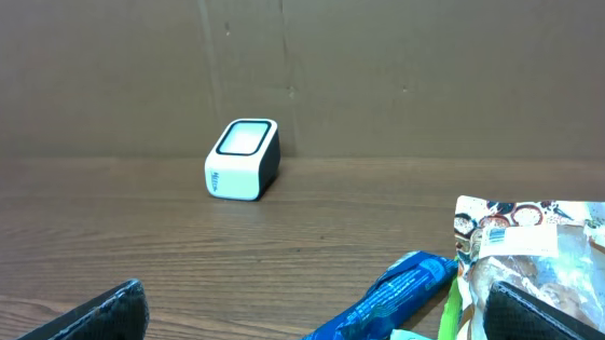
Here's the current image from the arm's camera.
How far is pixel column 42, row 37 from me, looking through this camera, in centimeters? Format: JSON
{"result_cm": 69.5}
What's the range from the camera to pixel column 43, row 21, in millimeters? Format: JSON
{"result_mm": 680}
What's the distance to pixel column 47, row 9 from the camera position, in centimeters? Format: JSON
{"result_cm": 66.7}
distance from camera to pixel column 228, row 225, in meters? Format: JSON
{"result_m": 0.472}
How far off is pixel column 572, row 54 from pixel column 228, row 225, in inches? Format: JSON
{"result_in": 21.6}
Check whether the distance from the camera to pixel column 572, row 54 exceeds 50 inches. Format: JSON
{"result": false}
